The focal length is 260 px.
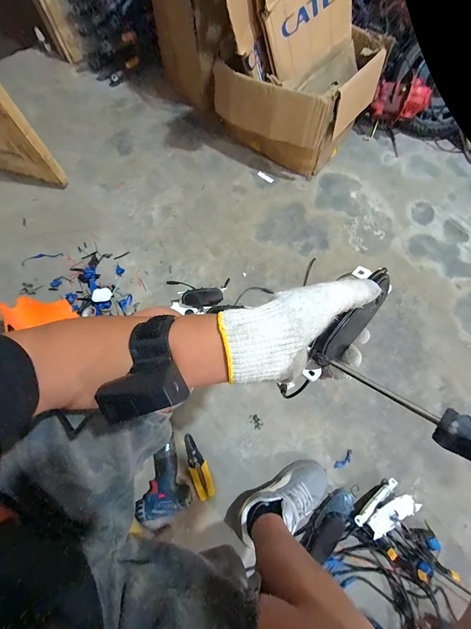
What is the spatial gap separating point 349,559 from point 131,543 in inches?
22.28

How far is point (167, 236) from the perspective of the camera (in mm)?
998

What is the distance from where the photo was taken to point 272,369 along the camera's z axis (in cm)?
21.8

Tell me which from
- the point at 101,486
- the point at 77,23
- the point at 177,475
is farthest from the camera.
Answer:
the point at 77,23

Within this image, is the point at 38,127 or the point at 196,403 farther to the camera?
the point at 38,127

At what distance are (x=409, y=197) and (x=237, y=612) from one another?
1286mm

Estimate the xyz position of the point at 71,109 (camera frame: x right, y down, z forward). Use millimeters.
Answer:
(-739, -919, 1152)

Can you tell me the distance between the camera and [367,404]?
0.784 meters

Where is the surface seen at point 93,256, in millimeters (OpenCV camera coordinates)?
(-488, -198, 881)

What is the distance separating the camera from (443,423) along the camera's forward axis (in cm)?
17.3

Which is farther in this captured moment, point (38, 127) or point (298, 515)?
point (38, 127)

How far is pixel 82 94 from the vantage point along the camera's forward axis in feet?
3.738

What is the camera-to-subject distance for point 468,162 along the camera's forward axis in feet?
3.543

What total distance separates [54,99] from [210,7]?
75.3cm

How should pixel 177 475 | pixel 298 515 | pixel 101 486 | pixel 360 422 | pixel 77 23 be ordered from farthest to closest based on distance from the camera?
1. pixel 77 23
2. pixel 360 422
3. pixel 177 475
4. pixel 298 515
5. pixel 101 486

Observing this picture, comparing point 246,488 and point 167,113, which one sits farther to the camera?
point 167,113

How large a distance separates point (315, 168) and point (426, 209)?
1.524 feet

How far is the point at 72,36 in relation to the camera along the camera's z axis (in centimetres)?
102.9

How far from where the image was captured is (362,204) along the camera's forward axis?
100.1 cm

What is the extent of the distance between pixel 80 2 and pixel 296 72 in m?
0.882

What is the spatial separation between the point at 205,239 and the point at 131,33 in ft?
3.025

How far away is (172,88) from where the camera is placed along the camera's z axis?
3.801 ft

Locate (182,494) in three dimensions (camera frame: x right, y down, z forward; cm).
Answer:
(-13.6, 46.1, 65.6)
